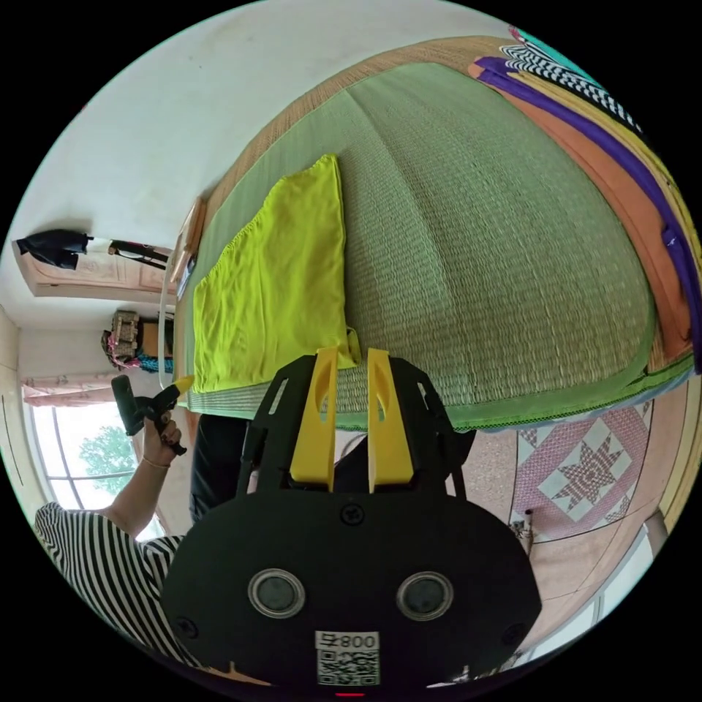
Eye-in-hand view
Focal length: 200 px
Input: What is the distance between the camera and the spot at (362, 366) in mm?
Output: 276 millimetres
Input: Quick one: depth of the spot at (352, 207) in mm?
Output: 296 millimetres
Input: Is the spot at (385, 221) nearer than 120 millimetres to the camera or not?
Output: No
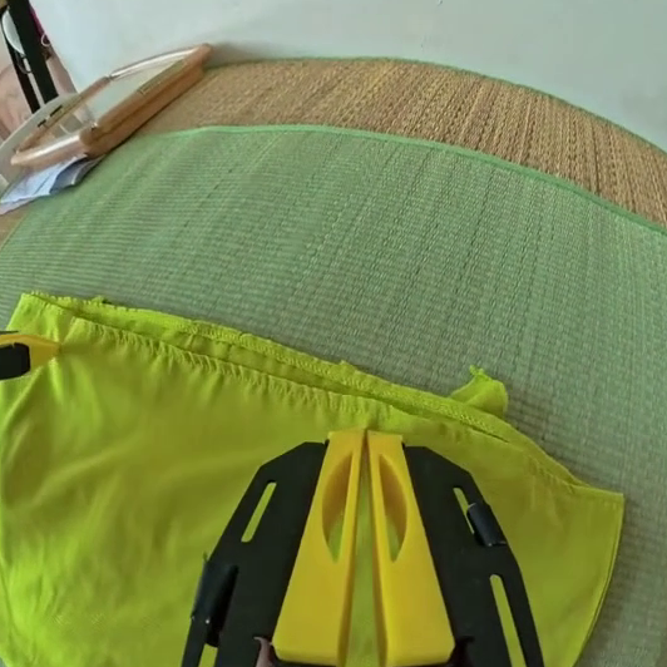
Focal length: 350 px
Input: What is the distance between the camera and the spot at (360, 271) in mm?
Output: 337 millimetres
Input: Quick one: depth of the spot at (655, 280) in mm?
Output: 319 millimetres
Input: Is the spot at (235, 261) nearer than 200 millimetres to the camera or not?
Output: No
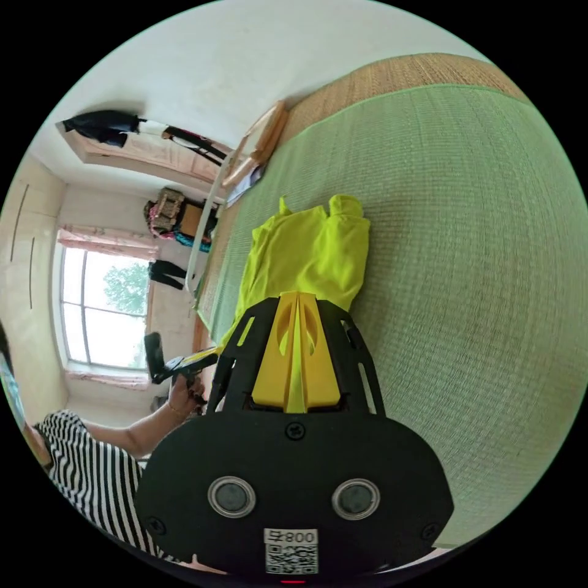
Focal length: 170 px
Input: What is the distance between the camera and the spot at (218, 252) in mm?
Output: 916 millimetres
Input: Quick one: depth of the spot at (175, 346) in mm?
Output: 3682 millimetres
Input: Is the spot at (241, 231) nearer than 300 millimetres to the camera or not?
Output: No
